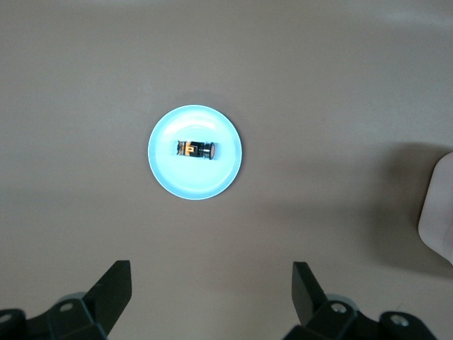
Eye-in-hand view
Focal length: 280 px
fingertip distance (the light blue plate at pixel [189, 177]) ... 40 centimetres
